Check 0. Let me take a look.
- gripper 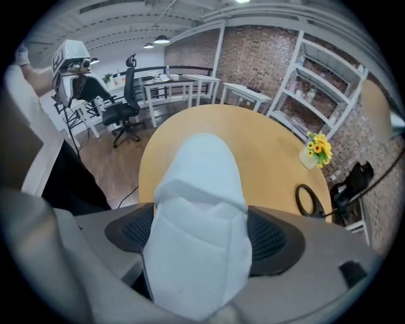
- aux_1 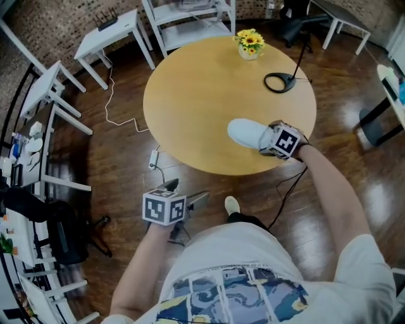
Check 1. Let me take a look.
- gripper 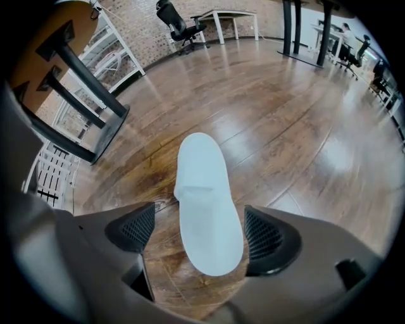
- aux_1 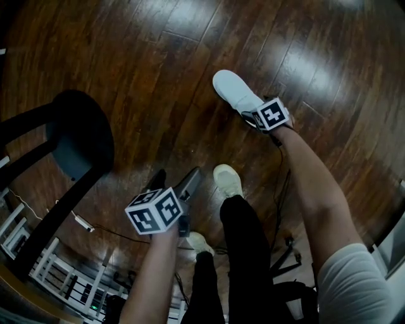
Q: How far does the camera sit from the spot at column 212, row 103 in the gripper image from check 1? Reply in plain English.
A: The distance between the camera and the spot at column 212, row 103 in the gripper image from check 1 comes out to 1.0 feet.
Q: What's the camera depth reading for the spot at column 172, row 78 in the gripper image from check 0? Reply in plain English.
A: The spot at column 172, row 78 in the gripper image from check 0 lies at roughly 4.1 feet from the camera.
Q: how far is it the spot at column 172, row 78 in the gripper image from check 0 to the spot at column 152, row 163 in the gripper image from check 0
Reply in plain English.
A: Going straight from the spot at column 172, row 78 in the gripper image from check 0 to the spot at column 152, row 163 in the gripper image from check 0 covers 5.5 feet.
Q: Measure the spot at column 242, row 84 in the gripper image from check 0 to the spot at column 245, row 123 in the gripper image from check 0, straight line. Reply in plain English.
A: Measured point to point, the spot at column 242, row 84 in the gripper image from check 0 and the spot at column 245, row 123 in the gripper image from check 0 are 8.0 feet apart.
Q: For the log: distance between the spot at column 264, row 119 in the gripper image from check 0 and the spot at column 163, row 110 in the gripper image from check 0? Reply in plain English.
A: Going straight from the spot at column 264, row 119 in the gripper image from check 0 to the spot at column 163, row 110 in the gripper image from check 0 covers 7.5 feet.
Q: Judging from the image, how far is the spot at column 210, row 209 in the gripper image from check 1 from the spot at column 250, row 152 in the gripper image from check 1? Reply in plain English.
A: As the crow flies, the spot at column 210, row 209 in the gripper image from check 1 to the spot at column 250, row 152 in the gripper image from check 1 is 0.5 feet.
